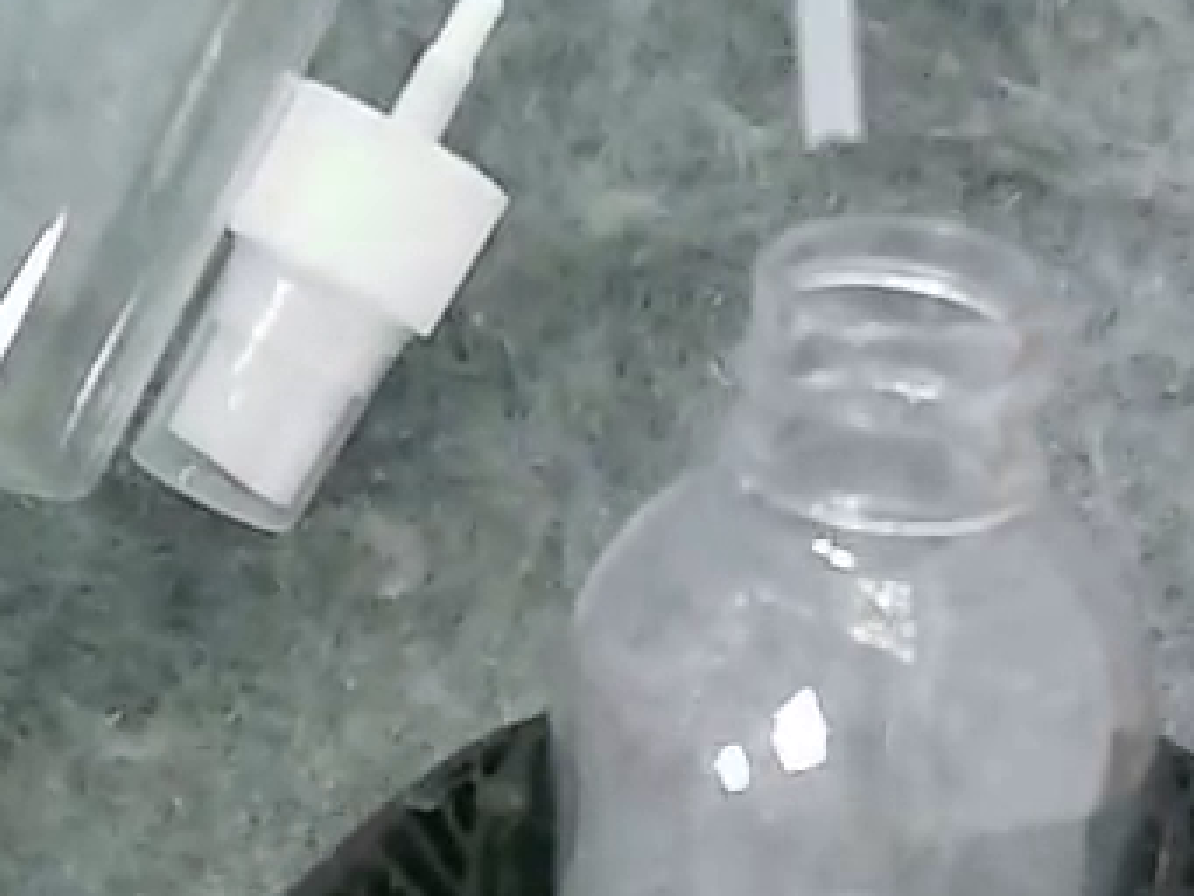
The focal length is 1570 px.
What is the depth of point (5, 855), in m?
0.161
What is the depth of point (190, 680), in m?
0.164
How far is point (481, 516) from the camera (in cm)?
16.8
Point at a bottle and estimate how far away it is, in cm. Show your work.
Pixel: (859, 740)
Edge pixels: (564, 781), (1117, 810)
Apparent span = √((1117 - 564)² + (810 - 781)²) = 554 px
Real span ≈ 4.5 cm
Distance = focal length · real span / apparent span = 1570 · 4.5 / 554 = 12.8 cm
